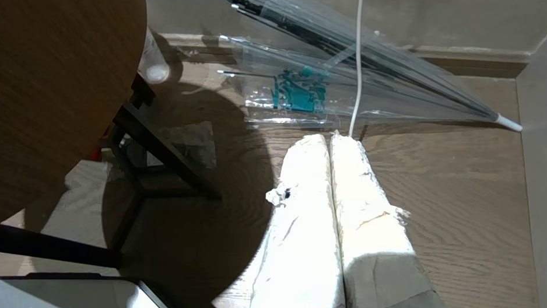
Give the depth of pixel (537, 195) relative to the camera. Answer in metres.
0.661 m
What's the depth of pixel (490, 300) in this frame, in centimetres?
65.8 cm
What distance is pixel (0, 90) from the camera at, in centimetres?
23.2 cm
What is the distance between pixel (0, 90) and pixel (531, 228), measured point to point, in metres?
0.814 m
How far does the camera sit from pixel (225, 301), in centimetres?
69.7 cm
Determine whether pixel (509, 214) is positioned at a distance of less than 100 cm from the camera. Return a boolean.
true
